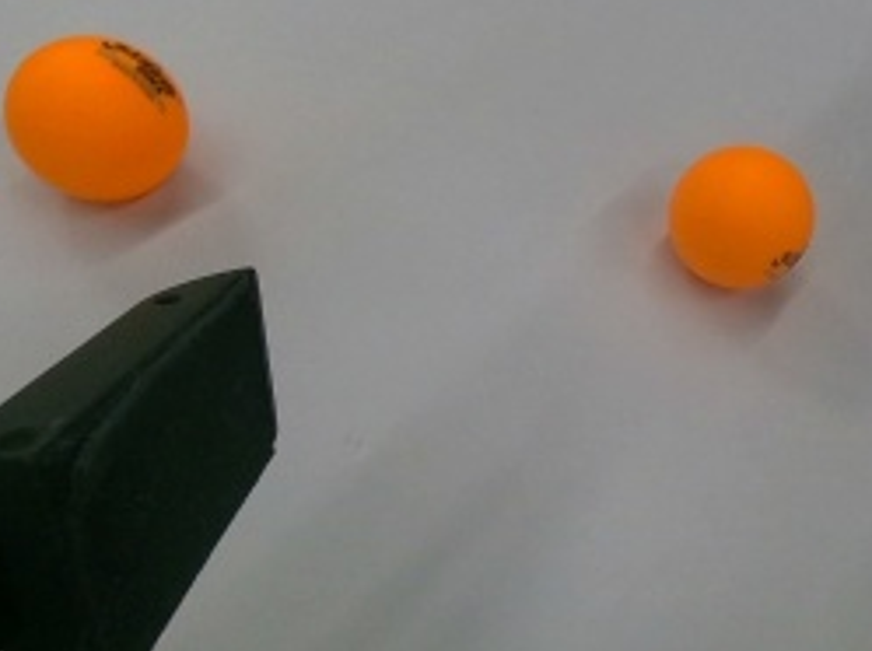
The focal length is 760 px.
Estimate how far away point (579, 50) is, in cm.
28.0
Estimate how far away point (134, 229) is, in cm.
19.7
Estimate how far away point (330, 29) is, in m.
0.258
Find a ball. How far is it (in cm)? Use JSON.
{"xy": [96, 106], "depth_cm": 17.6}
